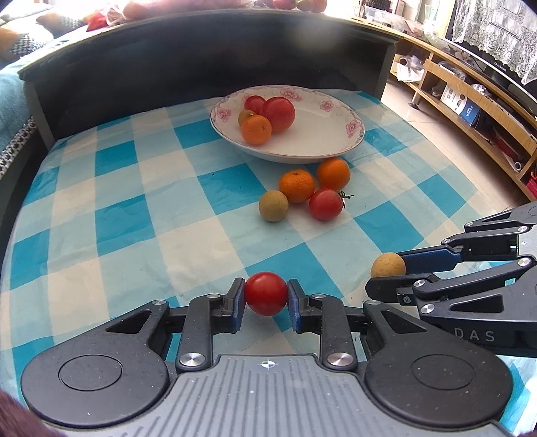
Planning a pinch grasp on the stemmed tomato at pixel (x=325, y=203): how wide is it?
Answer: Around 30 millimeters
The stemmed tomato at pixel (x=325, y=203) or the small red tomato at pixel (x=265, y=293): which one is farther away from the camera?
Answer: The stemmed tomato
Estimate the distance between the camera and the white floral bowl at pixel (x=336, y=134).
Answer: Around 289 millimeters
